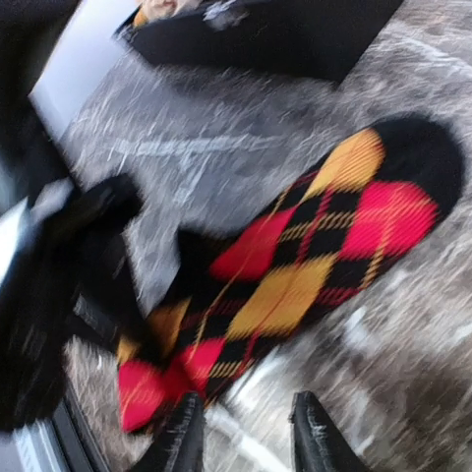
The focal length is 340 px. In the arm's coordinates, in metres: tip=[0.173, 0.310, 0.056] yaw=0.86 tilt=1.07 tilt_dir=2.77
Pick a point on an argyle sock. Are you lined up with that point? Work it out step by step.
Argyle sock: pixel (244, 290)
Spot straight below the gripper: (310, 407)
Offset right in the image: about -0.030 m
Offset up in the image: about 0.059 m
Image right, in the arm's axes = (cos(yaw), sin(yaw)) = (cos(0.86), sin(0.86)) = (0.652, 0.758)
Image up, in the arm's axes = (-sin(yaw), cos(yaw)) = (-0.758, 0.652)
Move = offset right * image right + offset up * image up = -0.030 * (0.652, 0.758) + 0.059 * (-0.758, 0.652) = (-0.064, 0.016) m
Goal = tip + move = (0.173, 0.310) + (-0.064, 0.016) = (0.109, 0.326) m
Distance to move = sqrt((-0.064)^2 + 0.016^2) = 0.066 m
Lined up (within 0.02 m)? 0.066 >= 0.02, so no
